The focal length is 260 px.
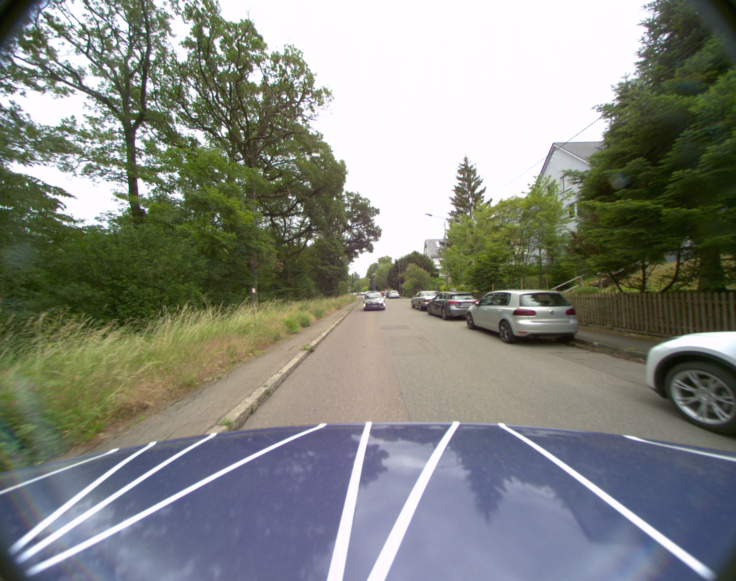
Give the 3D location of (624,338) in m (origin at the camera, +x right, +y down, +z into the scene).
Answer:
(6.99, 1.23, 7.07)

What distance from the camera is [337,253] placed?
37.4 meters

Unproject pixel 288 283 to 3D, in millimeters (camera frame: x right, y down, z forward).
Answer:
(-8254, -980, 26190)

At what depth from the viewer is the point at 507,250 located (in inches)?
661

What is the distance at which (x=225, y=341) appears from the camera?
6075 millimetres

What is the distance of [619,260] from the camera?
6.15m

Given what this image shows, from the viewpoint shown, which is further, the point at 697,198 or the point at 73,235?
the point at 73,235

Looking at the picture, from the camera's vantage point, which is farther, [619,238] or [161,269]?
[161,269]

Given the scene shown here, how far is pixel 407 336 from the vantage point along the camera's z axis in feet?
31.0

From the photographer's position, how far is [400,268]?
187 feet

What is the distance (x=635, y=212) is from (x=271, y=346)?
9629mm

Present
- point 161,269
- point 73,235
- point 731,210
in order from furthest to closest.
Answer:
point 73,235 > point 161,269 > point 731,210

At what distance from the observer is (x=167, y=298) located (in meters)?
9.65

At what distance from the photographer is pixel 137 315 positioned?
8928mm

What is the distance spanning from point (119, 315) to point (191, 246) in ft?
13.3

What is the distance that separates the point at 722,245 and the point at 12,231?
2606 cm

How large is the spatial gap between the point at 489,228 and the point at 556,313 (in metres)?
12.7

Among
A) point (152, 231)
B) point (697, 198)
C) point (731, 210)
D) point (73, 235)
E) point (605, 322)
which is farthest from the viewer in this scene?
point (73, 235)

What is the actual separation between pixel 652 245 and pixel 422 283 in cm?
3718

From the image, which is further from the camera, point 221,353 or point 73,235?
point 73,235

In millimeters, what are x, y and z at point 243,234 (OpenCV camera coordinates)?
(-7716, -3582, 15812)

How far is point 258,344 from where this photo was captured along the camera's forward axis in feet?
23.0

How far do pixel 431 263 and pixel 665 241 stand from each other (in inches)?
1985
